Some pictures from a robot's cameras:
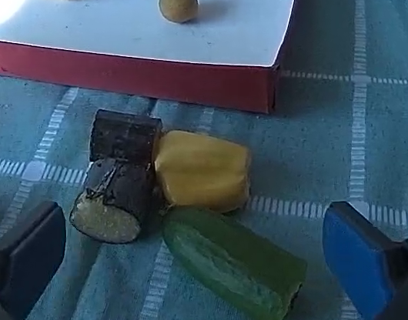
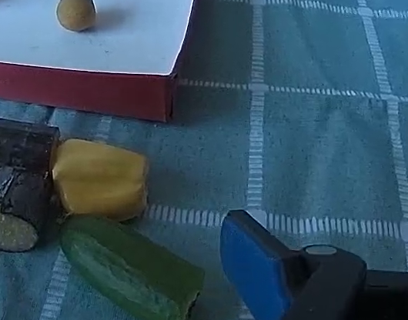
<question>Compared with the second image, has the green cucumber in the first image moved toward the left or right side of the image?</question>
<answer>right</answer>
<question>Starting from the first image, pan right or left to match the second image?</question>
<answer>right</answer>
